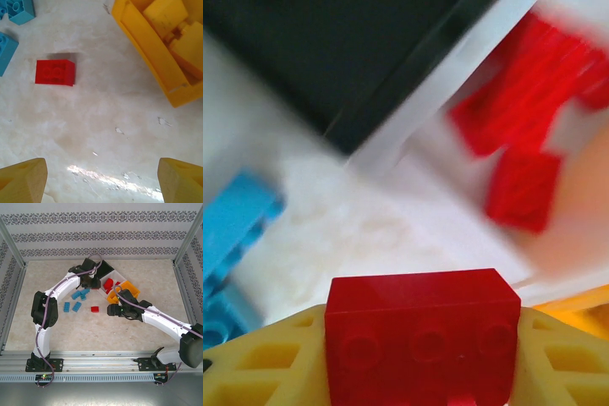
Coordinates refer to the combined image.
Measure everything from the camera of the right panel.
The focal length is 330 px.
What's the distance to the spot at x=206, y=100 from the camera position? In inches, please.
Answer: Looks like 6.7 inches.
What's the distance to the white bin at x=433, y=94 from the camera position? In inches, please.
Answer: Looks like 4.7 inches.
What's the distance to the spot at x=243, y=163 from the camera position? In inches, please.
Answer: Looks like 6.9 inches.
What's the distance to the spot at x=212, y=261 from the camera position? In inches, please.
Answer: Looks like 5.7 inches.
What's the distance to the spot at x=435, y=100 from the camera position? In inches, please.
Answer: Looks like 4.7 inches.
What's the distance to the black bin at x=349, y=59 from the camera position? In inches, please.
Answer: Looks like 5.5 inches.
